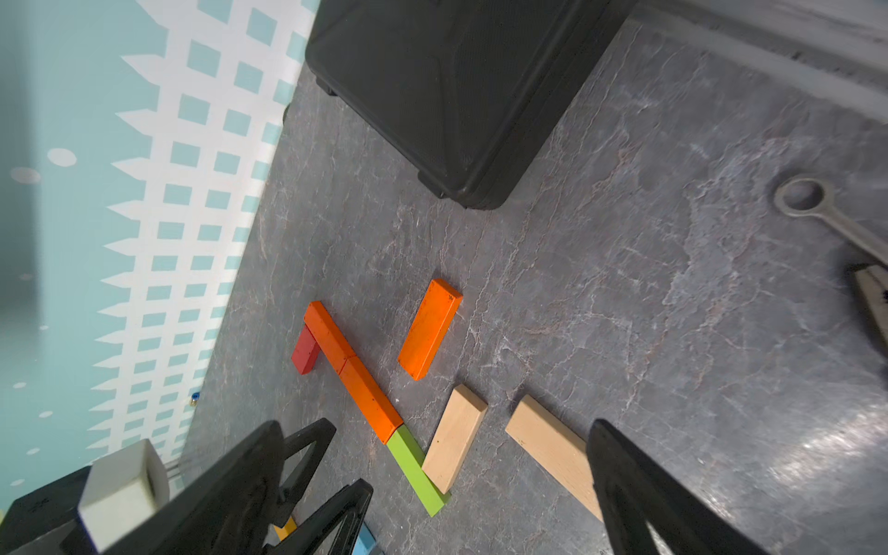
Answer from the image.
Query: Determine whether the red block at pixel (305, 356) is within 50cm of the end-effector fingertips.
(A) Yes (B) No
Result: (A) Yes
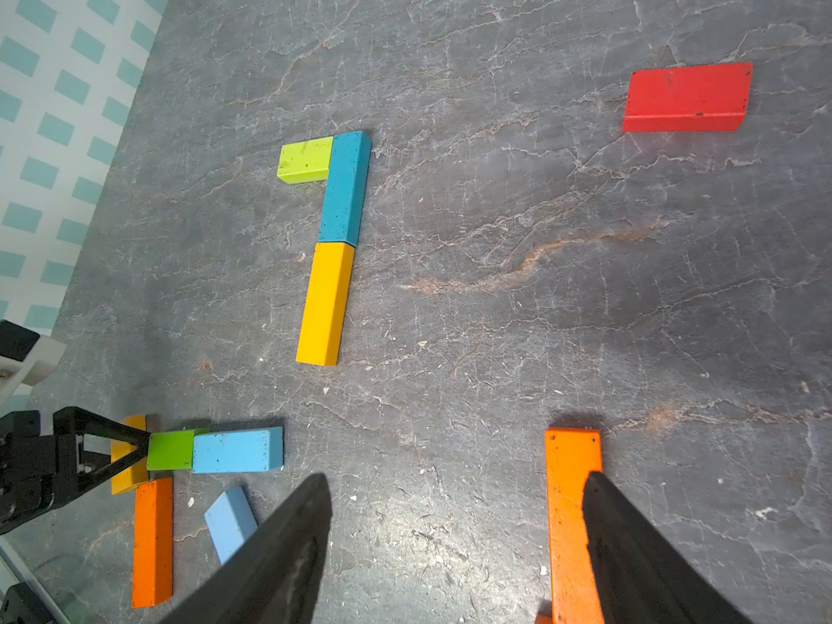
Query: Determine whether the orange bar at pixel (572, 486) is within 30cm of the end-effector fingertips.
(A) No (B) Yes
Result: (B) Yes
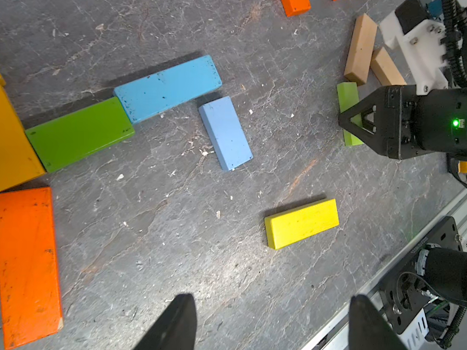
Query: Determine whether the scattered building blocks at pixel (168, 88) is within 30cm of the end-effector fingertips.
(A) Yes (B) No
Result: (A) Yes
